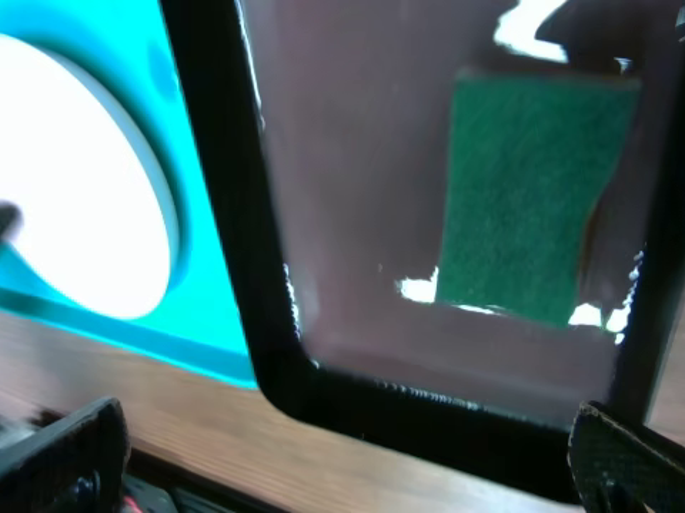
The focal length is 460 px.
estimated 3D distance, the surface at (221, 231) to the surface at (394, 315): 10.0 centimeters
3D distance between the surface at (652, 384) and the surface at (374, 184): 13.9 centimeters
distance from camera to the surface at (652, 384): 17.6 centimeters
depth at the surface at (374, 184): 21.6 centimeters
the surface at (394, 315) depth estimate: 24.9 centimeters
the surface at (364, 433) → the surface at (374, 292) length: 8.3 centimeters
depth at the surface at (364, 433): 26.2 centimeters
the surface at (240, 268) depth value: 23.7 centimeters
